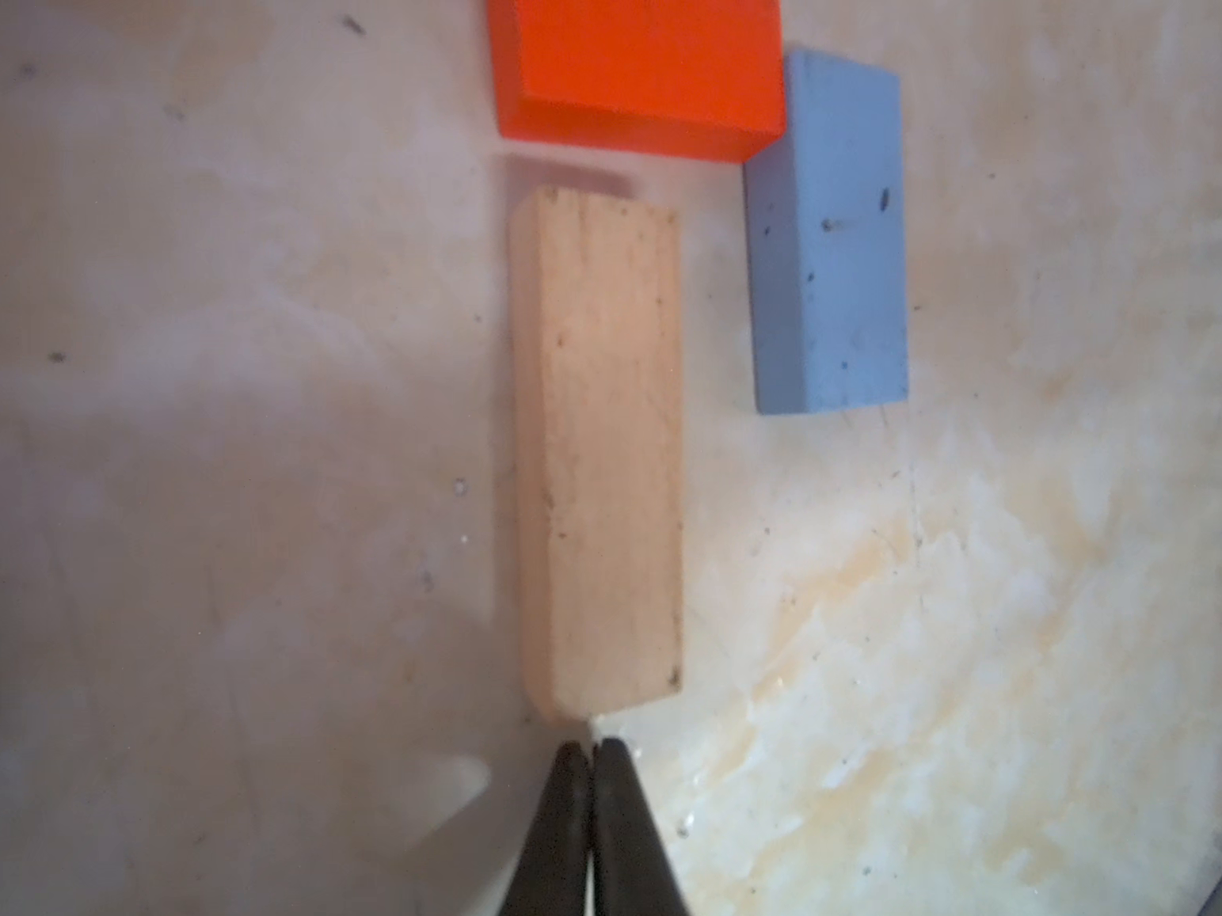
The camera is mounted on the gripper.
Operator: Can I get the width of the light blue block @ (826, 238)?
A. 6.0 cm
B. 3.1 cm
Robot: B
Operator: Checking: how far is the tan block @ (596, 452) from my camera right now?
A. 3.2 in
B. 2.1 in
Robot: A
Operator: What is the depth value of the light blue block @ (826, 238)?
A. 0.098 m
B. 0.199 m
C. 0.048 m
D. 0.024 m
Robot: A
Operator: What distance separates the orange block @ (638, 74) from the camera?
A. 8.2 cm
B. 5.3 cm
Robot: A
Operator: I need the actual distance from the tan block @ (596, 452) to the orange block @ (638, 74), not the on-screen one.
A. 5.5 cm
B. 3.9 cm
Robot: A
